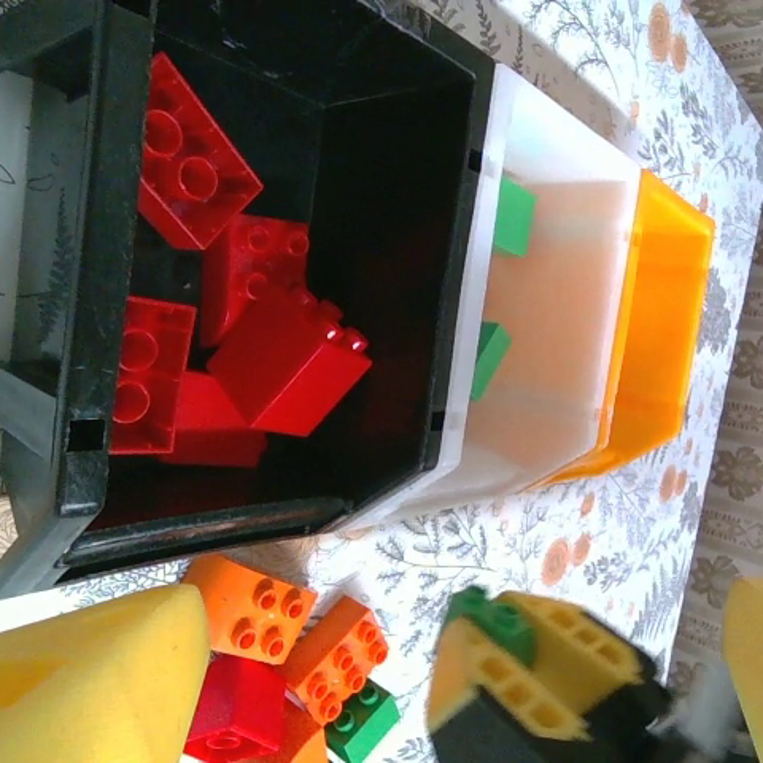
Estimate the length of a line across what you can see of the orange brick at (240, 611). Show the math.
True size ≈ 3.2 cm
Opposite edges: (225, 652), (257, 570)
Size in pixels = √((257 − 225)² + (652 − 570)²) = 88 px
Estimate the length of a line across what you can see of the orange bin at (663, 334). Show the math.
True size ≈ 17.5 cm
Opposite edges: (604, 472), (692, 207)
Size in pixels = √((692 − 604)² + (472 − 207)²) = 279 px
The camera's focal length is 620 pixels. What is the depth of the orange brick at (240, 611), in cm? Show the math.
Distance = focal length × true size ÷ size in pixels = 620 × 3.2 ÷ 88 = 22.5 cm
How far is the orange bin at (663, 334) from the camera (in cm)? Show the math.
Distance = focal length × true size ÷ size in pixels = 620 × 17.5 ÷ 279 = 38.9 cm
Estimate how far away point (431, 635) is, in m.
0.366
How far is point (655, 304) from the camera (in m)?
0.404
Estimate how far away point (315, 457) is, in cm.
23.9
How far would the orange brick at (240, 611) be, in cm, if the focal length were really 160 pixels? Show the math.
Distance = focal length × true size ÷ size in pixels = 160 × 3.2 ÷ 88 = 5.8 cm
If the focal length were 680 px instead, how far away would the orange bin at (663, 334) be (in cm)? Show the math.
Distance = focal length × true size ÷ size in pixels = 680 × 17.5 ÷ 279 = 42.7 cm
